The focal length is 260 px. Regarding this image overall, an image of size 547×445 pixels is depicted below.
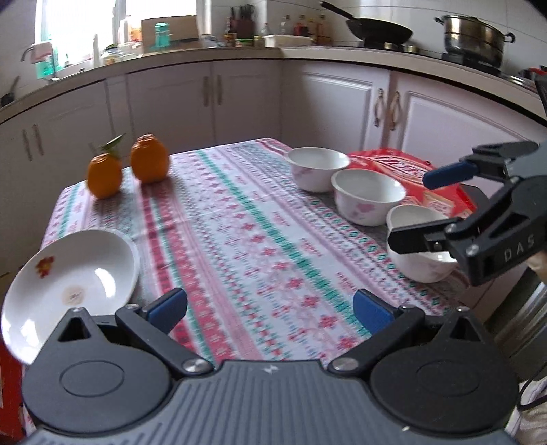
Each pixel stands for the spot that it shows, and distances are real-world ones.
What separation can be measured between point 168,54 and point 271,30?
0.69 m

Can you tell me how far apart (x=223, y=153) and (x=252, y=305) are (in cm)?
42.3

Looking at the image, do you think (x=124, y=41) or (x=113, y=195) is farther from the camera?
(x=124, y=41)

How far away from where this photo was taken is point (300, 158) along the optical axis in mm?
445

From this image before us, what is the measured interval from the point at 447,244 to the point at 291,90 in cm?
121.5

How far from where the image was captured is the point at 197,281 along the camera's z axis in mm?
260

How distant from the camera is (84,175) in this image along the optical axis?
85.3cm

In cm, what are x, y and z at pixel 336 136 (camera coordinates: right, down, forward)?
(27.4, -39.3, 99.4)

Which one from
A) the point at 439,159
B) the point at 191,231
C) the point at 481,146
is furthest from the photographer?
the point at 439,159

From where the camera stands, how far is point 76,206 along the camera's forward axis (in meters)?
0.38

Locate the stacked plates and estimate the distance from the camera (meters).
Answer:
[74,277], 0.238 meters

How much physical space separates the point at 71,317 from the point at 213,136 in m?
1.17

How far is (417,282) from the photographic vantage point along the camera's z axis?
0.26 metres

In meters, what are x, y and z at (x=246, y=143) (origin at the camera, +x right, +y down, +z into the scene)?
(-0.063, -0.219, 0.619)

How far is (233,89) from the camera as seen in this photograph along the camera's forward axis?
3.411 feet

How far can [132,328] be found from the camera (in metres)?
0.08

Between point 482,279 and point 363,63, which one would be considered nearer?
point 482,279

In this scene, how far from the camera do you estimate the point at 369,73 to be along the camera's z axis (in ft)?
2.37
